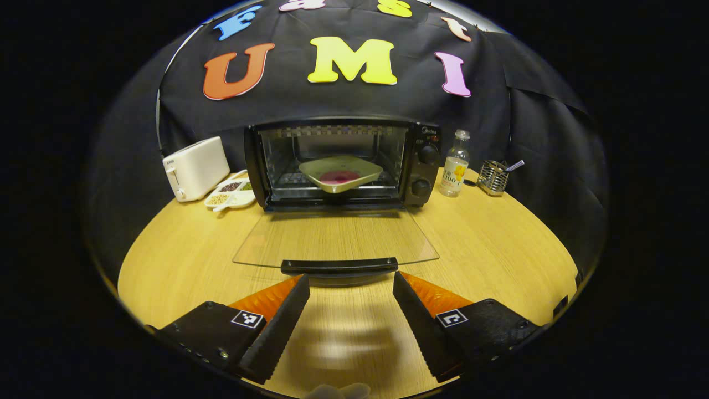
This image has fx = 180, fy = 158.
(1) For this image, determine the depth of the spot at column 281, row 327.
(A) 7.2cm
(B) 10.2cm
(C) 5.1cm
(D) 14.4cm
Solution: (A) 7.2cm
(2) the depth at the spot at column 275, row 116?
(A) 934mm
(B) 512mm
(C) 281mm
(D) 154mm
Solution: (B) 512mm
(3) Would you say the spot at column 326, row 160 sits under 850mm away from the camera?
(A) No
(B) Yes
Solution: (B) Yes
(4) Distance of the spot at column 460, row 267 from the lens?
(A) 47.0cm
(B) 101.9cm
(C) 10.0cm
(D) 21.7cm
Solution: (D) 21.7cm
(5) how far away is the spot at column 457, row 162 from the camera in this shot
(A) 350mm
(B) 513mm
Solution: (A) 350mm
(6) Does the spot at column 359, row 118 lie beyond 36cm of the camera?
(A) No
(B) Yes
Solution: (A) No
